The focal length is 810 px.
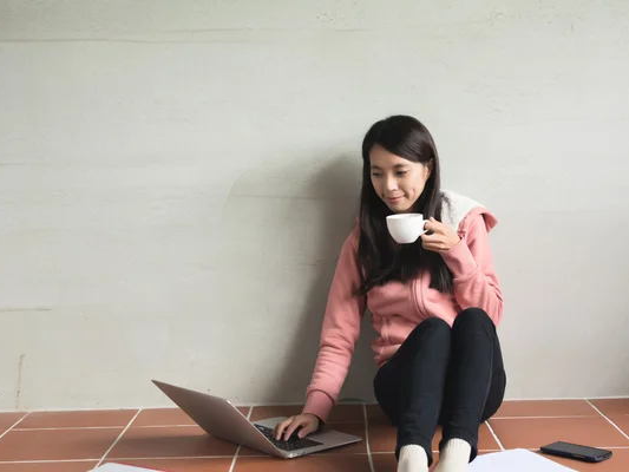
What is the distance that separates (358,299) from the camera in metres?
2.26

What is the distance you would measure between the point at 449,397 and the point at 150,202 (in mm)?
1076

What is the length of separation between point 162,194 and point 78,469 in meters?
0.82

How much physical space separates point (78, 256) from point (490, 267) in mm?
1176

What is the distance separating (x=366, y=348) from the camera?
2.38 meters

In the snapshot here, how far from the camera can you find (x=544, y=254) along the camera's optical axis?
7.73ft

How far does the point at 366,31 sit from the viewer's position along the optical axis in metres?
2.29

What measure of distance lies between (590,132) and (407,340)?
89cm

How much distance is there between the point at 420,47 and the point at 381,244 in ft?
1.89

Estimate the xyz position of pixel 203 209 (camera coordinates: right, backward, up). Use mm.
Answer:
(-322, -2358, 77)

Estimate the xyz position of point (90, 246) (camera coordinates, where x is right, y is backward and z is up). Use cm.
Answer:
(-65, -237, -3)

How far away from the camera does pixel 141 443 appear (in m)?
2.07

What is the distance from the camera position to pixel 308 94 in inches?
91.2

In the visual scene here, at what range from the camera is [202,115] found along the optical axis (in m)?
2.33

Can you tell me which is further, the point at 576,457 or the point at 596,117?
the point at 596,117

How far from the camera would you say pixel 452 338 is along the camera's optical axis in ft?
6.03

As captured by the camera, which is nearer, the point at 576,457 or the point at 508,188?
the point at 576,457

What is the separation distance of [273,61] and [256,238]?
20.0 inches

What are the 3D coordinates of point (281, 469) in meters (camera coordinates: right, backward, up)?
(-0.08, -1.86, -0.53)

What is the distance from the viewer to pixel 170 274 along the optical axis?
2375 mm
